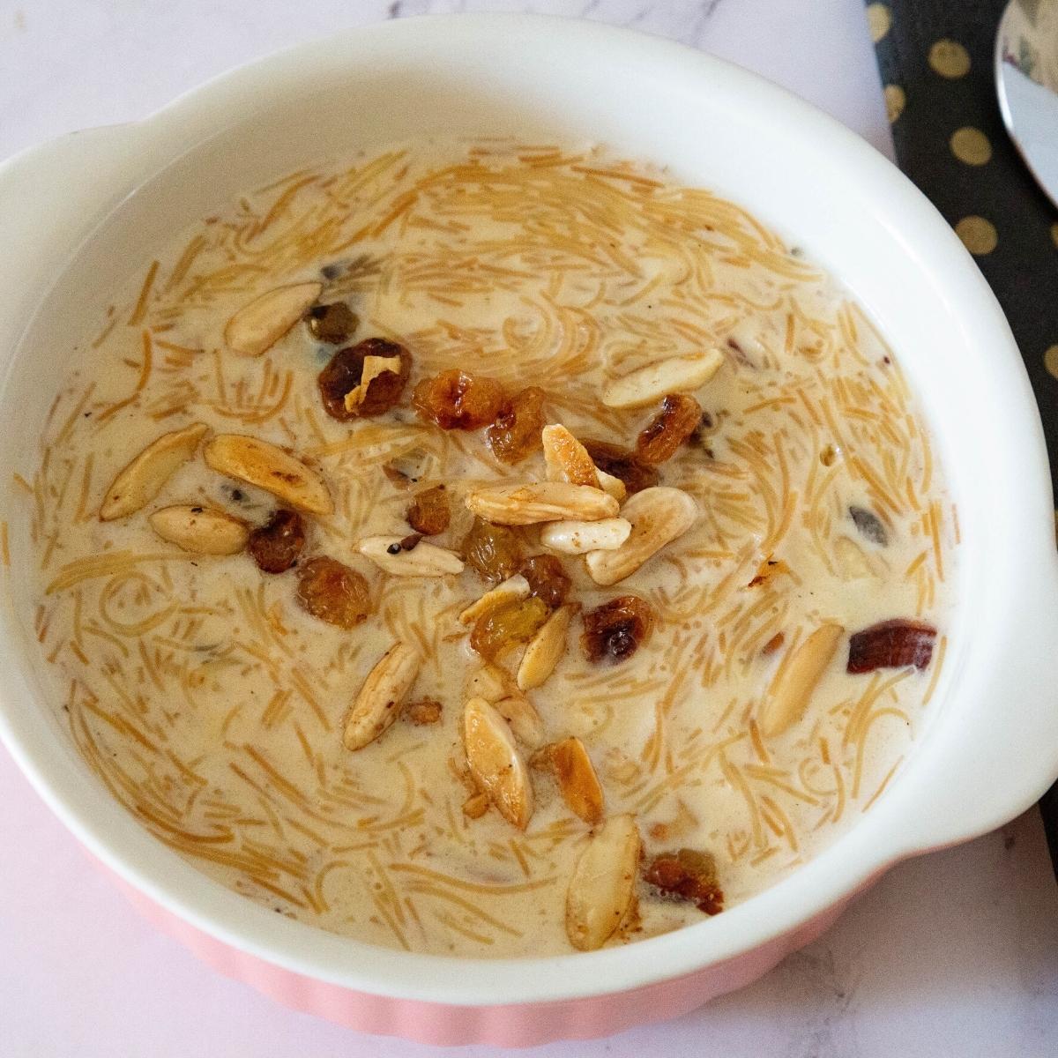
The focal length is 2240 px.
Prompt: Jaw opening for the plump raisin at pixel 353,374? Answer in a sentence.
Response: The real width of the plump raisin at pixel 353,374 is roughly 1.0 cm.

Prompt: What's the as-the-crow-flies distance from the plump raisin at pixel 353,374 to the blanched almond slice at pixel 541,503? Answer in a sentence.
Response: The blanched almond slice at pixel 541,503 lies at a distance from the plump raisin at pixel 353,374 of about 3.5 cm.

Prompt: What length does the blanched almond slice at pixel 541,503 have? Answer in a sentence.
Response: The overall length of the blanched almond slice at pixel 541,503 works out to 2.1 cm.

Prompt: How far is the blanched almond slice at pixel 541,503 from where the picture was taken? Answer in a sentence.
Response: The camera sees the blanched almond slice at pixel 541,503 at a depth of 30.3 cm.

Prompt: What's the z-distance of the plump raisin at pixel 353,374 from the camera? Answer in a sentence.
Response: Relative to the camera, the plump raisin at pixel 353,374 sits at a depth of 31.6 cm.

